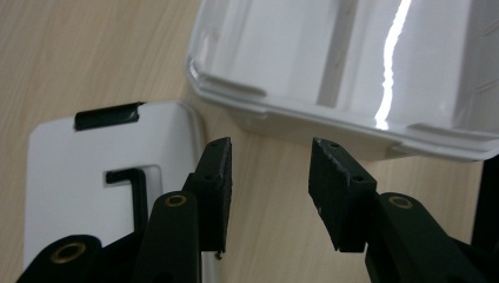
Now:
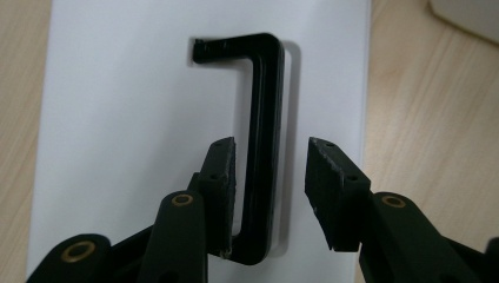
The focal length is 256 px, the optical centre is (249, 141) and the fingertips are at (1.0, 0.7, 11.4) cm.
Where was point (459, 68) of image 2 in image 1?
[262, 153]
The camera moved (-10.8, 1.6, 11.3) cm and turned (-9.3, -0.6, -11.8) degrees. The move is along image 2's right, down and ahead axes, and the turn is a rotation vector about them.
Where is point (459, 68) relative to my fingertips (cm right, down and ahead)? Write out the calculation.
In image 1: (262, 153)
Lens distortion: small
Without the rotation = (262, 153) rotated by (9.3, 0.6, 11.8) degrees = (266, 114)
Disparity in x = 266 - 459 = -193 px
Pixels from centre = 266 - 249 = 17 px
Depth = (focal length · move right - pixels from centre · move ahead) / disparity = (256 · (-10.8) - 17 · 11.3) / (-193) = (-2764.8 - 192.1) / (-193) = -2956.9 / (-193) = 15.3 cm
Right of the camera ≈ 12.7 cm
Down from the camera ≈ -4.4 cm
Offset = (right, down, depth) - fingertips = (12.7, -4.4, 15.3) - (1.0, 0.7, 11.4) = (11.7, -5.1, 3.9) cm
If I closed now, would that point be between the fingertips? no
